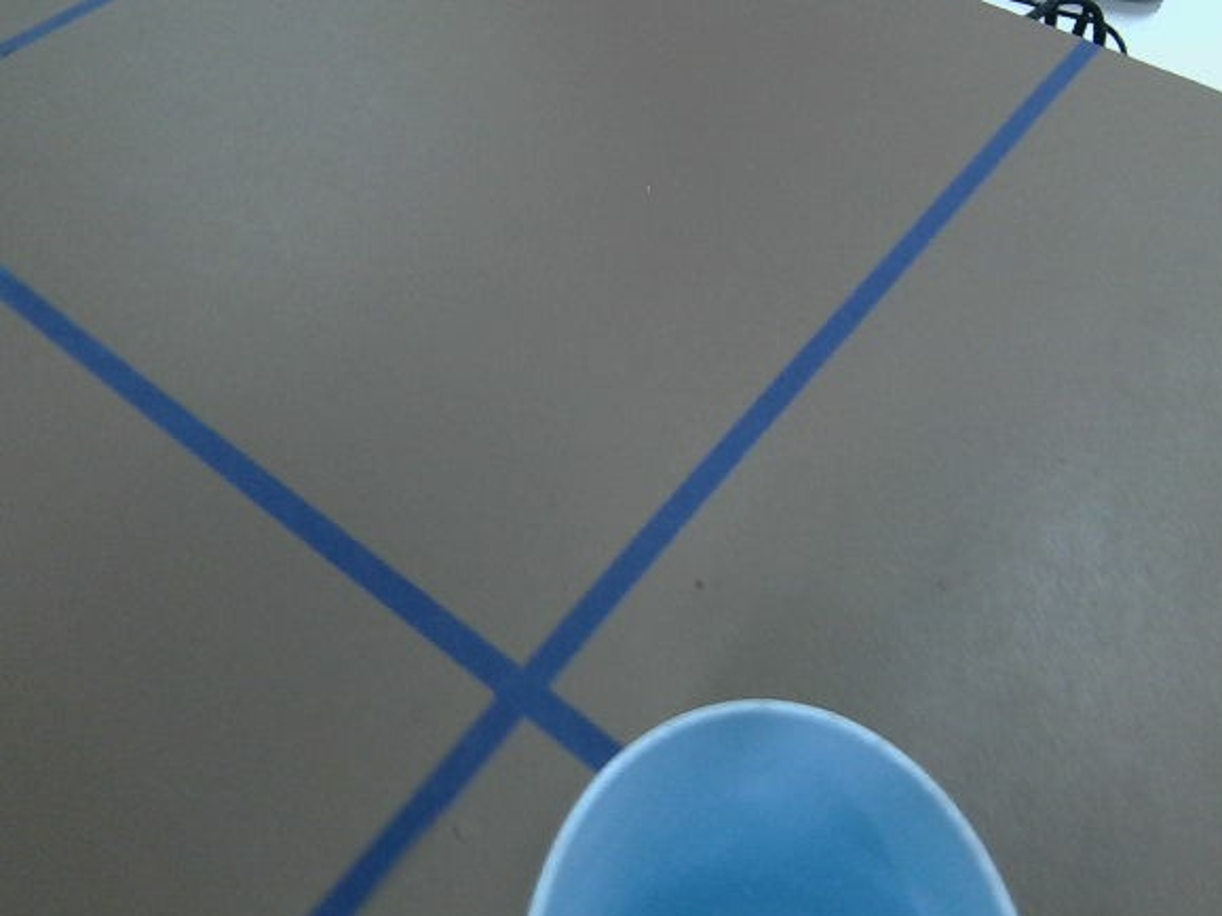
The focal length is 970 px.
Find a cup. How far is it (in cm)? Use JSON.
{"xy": [756, 830], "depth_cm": 15.8}
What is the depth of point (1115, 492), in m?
0.31
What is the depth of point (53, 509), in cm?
30.2
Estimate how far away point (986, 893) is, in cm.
13.1
